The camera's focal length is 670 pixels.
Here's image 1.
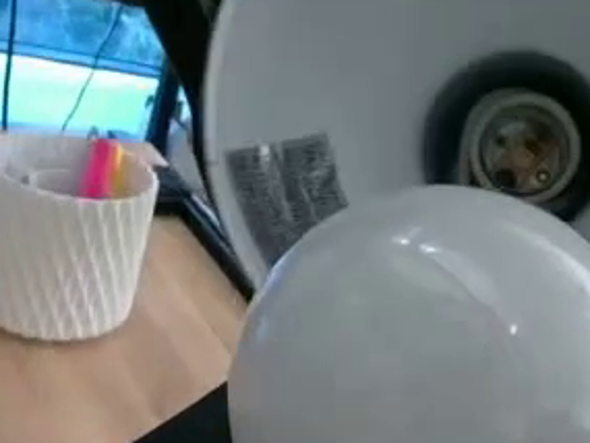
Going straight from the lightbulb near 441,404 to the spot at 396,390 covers 0.5 centimetres.
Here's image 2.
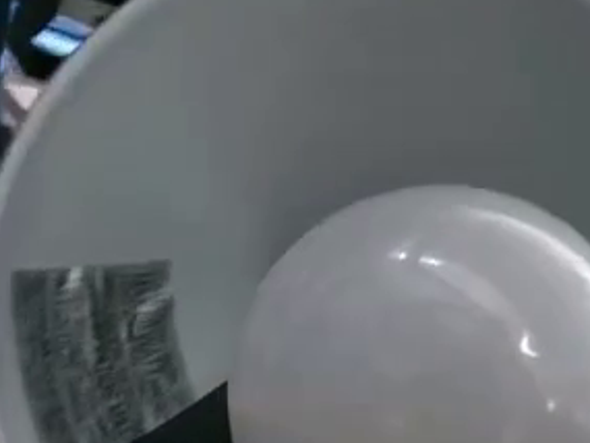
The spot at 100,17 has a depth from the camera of 23.6 centimetres.
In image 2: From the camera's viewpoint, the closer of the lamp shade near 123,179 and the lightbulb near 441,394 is the lightbulb.
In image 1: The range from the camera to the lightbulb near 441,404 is 7.2 centimetres.
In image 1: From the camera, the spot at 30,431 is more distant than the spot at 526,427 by 36.6 centimetres.
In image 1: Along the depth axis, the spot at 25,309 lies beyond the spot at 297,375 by 42.1 centimetres.
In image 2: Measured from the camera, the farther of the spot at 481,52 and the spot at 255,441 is the spot at 481,52.
